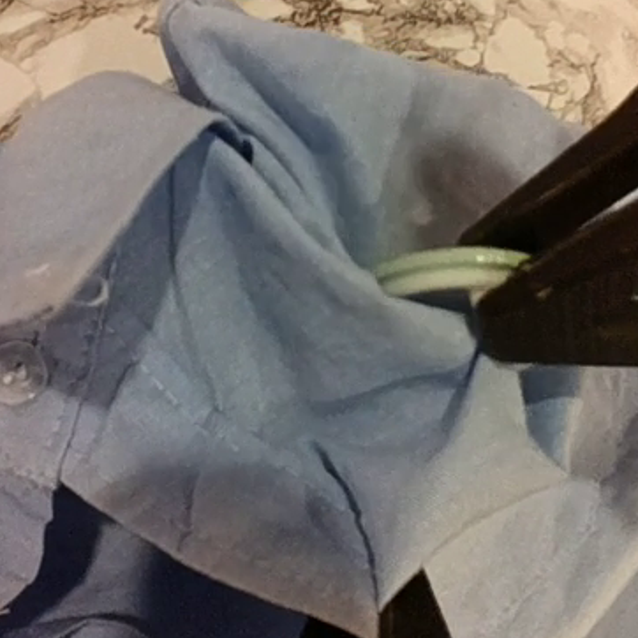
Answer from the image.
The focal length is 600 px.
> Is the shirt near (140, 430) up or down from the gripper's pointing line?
up
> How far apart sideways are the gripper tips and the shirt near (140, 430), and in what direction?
3.7 centimetres to the left
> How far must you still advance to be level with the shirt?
0.5 centimetres
